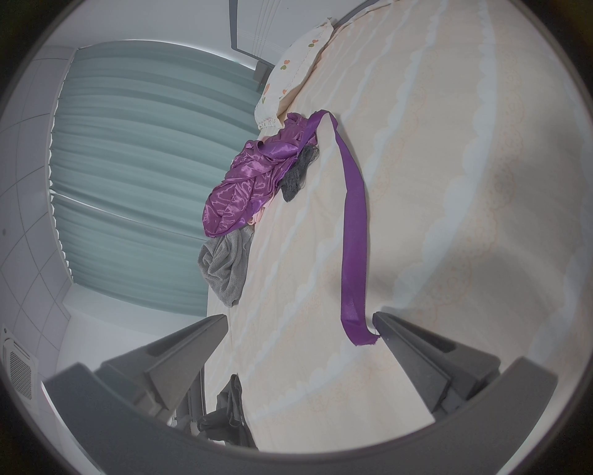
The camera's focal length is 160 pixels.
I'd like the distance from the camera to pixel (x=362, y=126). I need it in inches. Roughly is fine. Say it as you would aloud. five inches
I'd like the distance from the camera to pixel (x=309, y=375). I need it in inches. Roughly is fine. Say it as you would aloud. five inches
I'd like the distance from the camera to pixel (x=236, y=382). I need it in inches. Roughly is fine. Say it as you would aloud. ten inches
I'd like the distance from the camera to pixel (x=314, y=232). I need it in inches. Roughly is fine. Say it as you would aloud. seven inches
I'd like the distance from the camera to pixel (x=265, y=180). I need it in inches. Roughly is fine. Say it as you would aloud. twelve inches
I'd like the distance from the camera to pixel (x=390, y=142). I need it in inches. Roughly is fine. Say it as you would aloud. four inches
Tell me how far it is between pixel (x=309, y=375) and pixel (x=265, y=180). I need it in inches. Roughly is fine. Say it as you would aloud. twelve inches
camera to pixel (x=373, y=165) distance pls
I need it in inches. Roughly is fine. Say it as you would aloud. five inches
